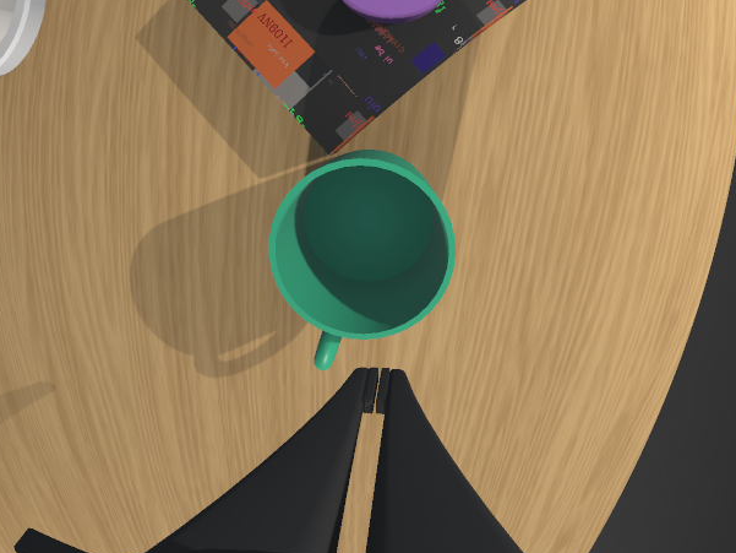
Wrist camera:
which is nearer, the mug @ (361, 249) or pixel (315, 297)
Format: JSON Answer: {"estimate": "pixel (315, 297)"}
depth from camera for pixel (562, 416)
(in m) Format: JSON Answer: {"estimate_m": 0.311}
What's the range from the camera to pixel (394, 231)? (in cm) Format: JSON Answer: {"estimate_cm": 26.5}
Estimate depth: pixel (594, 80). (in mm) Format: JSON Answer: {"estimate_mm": 232}
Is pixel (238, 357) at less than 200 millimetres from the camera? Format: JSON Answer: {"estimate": false}
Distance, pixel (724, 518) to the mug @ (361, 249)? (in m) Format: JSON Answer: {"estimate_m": 2.037}
